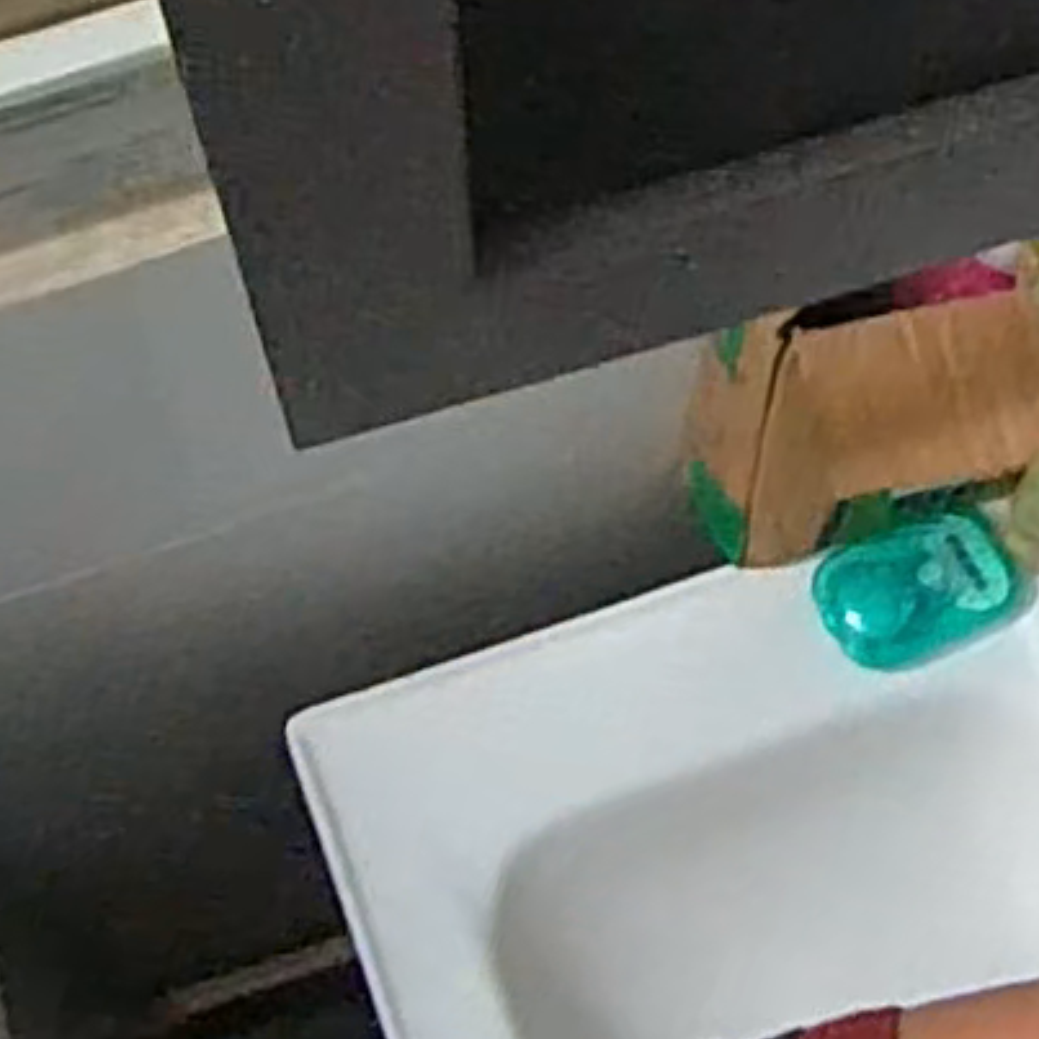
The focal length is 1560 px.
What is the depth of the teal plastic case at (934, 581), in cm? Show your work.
Endpoints: (823, 628), (1013, 556)
True span ≈ 9.9 cm
Span in pixels = √((1013 - 823)² + (628 - 556)²) = 203 px
Distance from the camera = focal length · true span / span in pixels = 1560 · 9.9 / 203 = 76.1 cm
